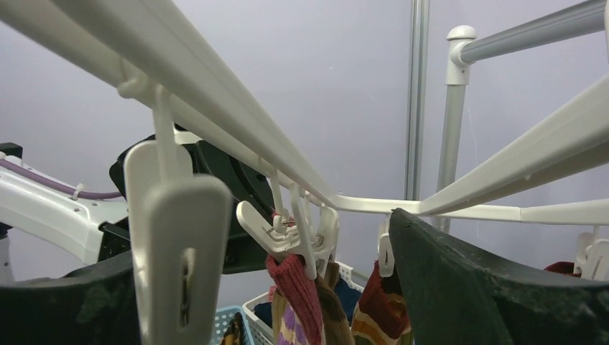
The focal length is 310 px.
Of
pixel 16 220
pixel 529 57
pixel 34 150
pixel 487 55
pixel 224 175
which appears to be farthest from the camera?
pixel 34 150

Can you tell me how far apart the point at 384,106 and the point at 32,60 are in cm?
75.9

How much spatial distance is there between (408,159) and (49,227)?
0.724 meters

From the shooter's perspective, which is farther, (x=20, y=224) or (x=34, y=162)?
(x=34, y=162)

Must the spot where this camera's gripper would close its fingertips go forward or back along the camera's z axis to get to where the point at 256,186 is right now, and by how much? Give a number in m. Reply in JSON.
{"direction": "forward", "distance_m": 0.084}

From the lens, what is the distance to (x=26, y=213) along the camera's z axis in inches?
12.92

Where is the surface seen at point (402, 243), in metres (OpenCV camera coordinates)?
(0.039, 0.028, 0.128)

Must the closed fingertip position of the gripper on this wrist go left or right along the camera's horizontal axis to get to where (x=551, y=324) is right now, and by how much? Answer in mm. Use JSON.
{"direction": "right", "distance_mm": 43}

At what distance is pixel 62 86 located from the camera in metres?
0.636

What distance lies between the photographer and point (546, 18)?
0.226 m

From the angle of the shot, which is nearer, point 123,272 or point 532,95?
point 123,272

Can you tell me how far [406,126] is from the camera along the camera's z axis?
78.9cm

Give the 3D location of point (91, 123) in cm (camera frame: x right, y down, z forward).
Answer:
(-46.3, -11.3, 65.9)

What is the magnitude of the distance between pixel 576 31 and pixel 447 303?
224 mm

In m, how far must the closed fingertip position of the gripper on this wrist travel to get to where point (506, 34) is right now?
0.251

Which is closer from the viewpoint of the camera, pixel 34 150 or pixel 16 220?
pixel 16 220

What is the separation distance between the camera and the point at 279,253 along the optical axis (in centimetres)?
18.1

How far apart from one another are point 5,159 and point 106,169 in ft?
1.162

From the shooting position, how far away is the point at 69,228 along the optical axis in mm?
324

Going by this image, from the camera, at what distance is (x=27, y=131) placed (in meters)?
0.640

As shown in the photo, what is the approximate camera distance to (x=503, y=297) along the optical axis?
6.2cm

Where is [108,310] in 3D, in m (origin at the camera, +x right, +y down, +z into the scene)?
(-0.041, 0.028, 0.064)

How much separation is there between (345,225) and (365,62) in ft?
1.349

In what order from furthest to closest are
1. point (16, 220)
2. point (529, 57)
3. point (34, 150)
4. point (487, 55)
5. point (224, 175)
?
point (34, 150) → point (529, 57) → point (16, 220) → point (487, 55) → point (224, 175)

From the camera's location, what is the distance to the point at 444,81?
68.6cm

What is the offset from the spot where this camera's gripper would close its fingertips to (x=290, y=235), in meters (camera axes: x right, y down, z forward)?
(-0.009, 0.017, 0.037)

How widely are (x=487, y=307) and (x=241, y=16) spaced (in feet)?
2.401
